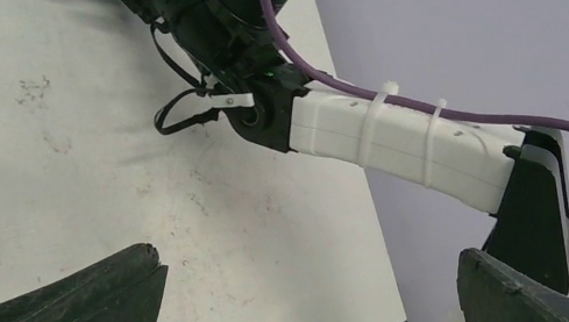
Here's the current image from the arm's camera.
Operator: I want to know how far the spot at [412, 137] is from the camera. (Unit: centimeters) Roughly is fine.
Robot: About 38 cm.
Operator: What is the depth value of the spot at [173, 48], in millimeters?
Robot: Around 592 mm.
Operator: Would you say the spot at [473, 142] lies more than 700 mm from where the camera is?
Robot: No.
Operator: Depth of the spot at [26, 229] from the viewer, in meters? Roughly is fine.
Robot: Roughly 0.41 m from the viewpoint.
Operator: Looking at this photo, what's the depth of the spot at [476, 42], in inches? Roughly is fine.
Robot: The spot at [476, 42] sits about 31 in away.
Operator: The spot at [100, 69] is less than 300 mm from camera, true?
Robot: No.
